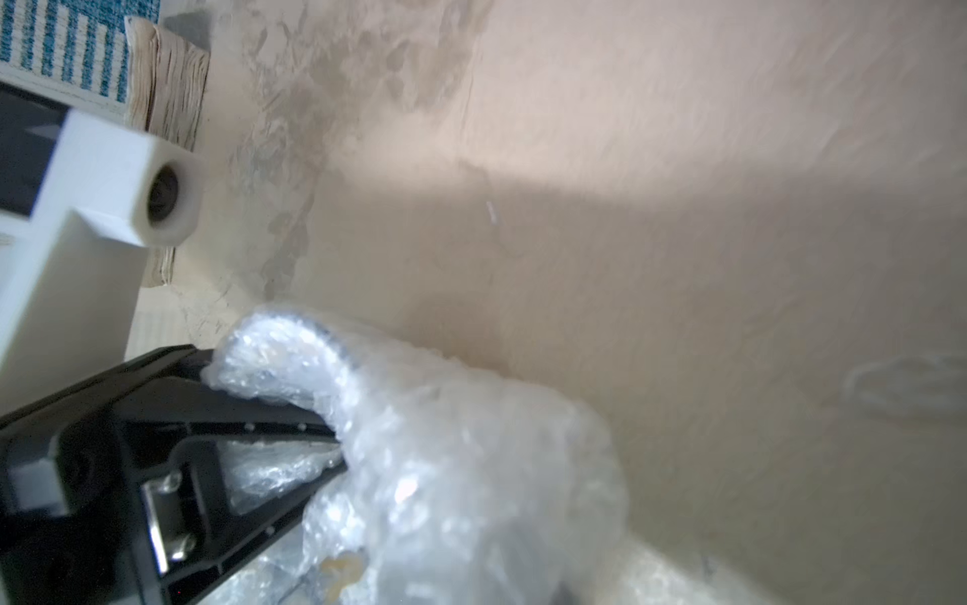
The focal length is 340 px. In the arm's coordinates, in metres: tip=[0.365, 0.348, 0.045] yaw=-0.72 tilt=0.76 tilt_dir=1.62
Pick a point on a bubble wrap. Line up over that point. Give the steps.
Bubble wrap: at (478, 498)
Where the gripper would land: (528, 456)
Offset right in the picture: about 0.018 m, after correcting for the viewing angle (in raw pixels, the point is left of the landing spot)
Offset up in the picture: about 0.014 m, after correcting for the viewing angle (in raw pixels, the point is below the landing spot)
Picture right, in the arm's axes = (cos(yaw), sin(yaw)) = (cos(-0.72), sin(-0.72)) = (0.752, -0.659)
Picture up, in the arm's axes = (-sin(yaw), cos(yaw)) = (0.659, 0.752)
Move = offset right * picture right + offset up * picture up = 0.018 * (0.752, -0.659) + 0.014 * (0.659, 0.752) = (0.023, -0.001) m
New position = tip + move = (0.365, 0.348) + (0.023, -0.001) = (0.388, 0.347) m
Distance to move = sqrt(0.023^2 + (-0.001)^2) = 0.023 m
Lined up to begin with (within 0.02 m)? 0.023 >= 0.02, so no
